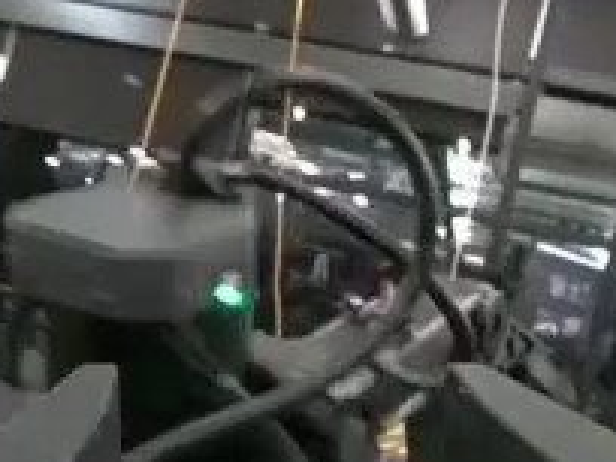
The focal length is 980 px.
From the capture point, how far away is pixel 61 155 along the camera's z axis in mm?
4732

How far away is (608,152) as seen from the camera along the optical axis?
15.492 ft

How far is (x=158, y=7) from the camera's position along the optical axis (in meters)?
4.823

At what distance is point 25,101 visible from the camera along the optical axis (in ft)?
15.648

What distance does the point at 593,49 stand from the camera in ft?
15.686

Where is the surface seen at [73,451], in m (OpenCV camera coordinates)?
(-0.020, 0.019, 0.081)

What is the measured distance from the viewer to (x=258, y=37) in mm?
4804

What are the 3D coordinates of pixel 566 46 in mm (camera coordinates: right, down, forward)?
(1196, -867, 4785)

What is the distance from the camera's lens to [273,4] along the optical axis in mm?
4819

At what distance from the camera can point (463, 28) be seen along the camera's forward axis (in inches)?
187.70

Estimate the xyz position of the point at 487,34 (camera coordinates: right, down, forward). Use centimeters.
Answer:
(83.0, -92.6, 475.9)

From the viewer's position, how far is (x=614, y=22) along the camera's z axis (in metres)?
4.784
